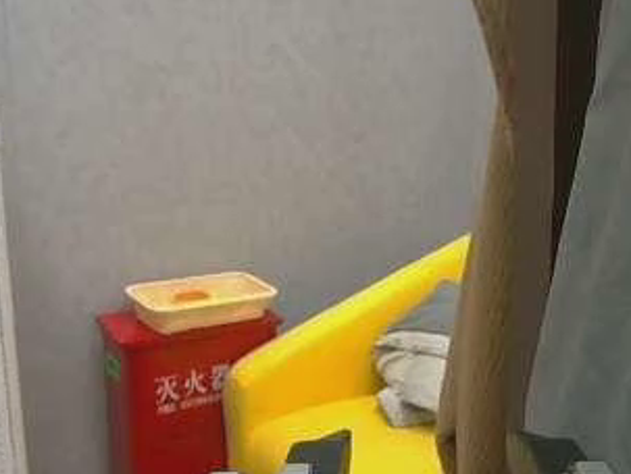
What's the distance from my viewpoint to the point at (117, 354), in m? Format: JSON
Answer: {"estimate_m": 1.394}
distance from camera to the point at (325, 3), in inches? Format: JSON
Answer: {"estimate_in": 62.7}
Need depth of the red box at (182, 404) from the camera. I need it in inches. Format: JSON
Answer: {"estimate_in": 55.6}
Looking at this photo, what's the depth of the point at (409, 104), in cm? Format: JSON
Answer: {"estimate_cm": 171.6}
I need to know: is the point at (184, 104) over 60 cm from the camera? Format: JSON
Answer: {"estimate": true}
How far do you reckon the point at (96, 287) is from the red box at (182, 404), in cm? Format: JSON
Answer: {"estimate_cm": 28.8}
